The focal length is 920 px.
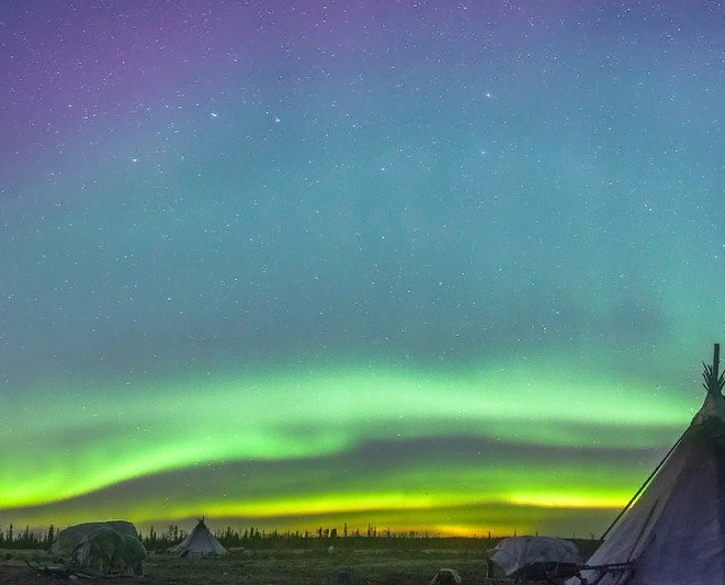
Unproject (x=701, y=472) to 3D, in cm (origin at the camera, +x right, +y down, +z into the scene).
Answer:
(1137, 604, 3038)

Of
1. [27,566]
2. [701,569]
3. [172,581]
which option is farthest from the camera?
[27,566]

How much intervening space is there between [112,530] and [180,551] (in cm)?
3224

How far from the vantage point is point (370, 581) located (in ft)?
133

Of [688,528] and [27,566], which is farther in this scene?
[27,566]

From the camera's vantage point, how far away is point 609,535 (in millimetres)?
32441

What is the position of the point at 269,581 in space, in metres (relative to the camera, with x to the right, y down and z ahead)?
(-4.20, 13.18, 43.03)

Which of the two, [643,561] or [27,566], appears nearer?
[643,561]

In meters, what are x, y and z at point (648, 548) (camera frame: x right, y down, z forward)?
(9.04, 8.07, 28.81)

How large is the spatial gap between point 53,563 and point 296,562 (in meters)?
17.8

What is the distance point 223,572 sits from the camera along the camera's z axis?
167 ft

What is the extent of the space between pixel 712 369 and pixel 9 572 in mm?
34069

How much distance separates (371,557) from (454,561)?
1191 cm

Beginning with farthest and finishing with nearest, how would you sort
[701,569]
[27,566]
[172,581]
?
[27,566] → [172,581] → [701,569]

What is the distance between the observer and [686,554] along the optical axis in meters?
28.1

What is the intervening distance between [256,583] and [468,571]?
1553 cm

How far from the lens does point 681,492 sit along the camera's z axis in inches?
1188

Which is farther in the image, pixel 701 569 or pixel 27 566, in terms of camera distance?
pixel 27 566

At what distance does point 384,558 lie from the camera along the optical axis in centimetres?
7574

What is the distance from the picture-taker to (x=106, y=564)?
46.9 metres

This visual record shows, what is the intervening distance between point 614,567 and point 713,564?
9.71 feet

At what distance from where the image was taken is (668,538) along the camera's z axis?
28891mm

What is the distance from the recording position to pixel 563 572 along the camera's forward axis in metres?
31.9
